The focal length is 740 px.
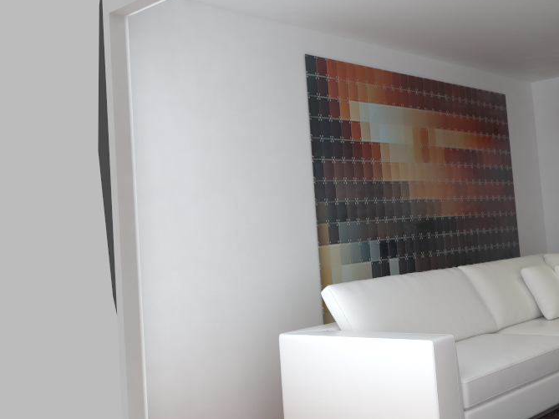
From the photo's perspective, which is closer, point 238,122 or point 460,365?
point 460,365

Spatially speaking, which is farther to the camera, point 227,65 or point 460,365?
point 227,65

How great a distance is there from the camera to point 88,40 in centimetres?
562

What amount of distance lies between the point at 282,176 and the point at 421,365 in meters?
1.80

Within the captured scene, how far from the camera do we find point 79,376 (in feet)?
16.9

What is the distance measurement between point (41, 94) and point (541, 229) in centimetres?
476

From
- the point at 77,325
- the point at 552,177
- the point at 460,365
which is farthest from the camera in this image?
the point at 552,177

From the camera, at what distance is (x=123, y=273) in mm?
3618

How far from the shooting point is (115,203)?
3.82 m

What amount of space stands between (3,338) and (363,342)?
254cm

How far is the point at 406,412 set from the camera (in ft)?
11.0

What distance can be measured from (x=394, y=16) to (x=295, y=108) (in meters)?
0.90

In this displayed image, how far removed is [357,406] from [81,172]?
2979mm

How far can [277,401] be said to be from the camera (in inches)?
178

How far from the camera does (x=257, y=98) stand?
4.61m

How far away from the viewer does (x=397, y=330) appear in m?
3.97

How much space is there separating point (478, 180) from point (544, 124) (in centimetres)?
137

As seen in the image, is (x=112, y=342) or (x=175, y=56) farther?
(x=112, y=342)

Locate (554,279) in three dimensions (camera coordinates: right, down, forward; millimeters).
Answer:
(1930, 493, 5102)

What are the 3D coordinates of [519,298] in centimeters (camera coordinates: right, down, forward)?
(163, 61, 497)

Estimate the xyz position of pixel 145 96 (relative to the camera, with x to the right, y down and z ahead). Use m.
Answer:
(-0.72, -0.61, 4.03)

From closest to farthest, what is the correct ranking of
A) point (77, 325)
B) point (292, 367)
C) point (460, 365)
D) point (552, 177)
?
point (460, 365), point (292, 367), point (77, 325), point (552, 177)

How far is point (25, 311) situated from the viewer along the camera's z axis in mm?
5045
